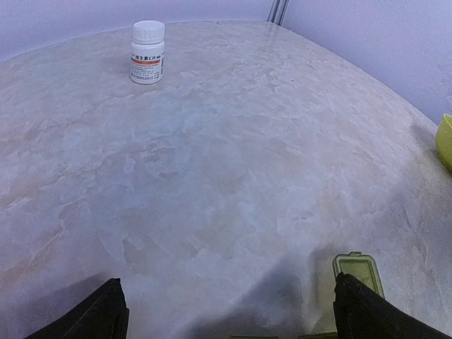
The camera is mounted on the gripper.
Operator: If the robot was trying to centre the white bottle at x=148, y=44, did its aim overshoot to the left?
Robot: no
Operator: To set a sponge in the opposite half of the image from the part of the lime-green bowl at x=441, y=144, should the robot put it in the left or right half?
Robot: left
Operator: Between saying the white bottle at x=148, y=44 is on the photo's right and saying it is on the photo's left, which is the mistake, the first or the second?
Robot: the first
